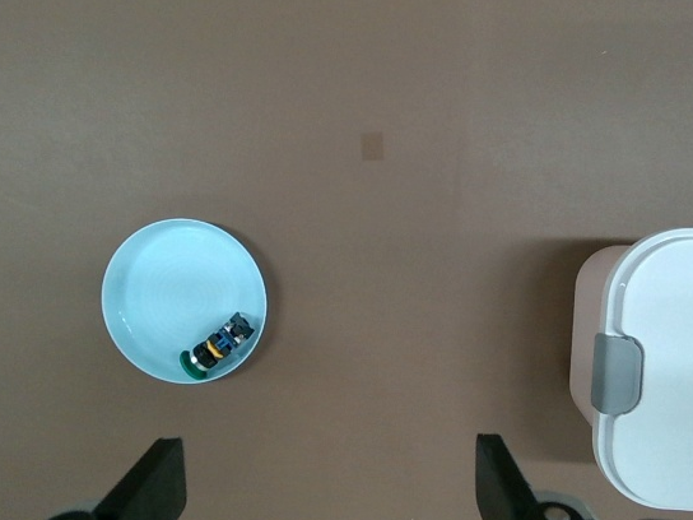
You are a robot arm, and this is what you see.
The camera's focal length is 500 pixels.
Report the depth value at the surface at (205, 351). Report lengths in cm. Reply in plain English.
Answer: Along the camera's viewing axis, the surface at (205, 351) is 53.7 cm out.
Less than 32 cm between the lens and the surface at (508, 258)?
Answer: nope
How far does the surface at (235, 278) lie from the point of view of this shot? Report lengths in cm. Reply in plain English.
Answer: From where the picture was taken, the surface at (235, 278) is about 56.1 cm away.
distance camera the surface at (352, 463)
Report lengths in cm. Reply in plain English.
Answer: The distance from the camera to the surface at (352, 463) is 57.8 cm.
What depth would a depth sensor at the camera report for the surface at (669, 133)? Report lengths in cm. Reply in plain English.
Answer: The distance from the camera to the surface at (669, 133) is 51.4 cm.
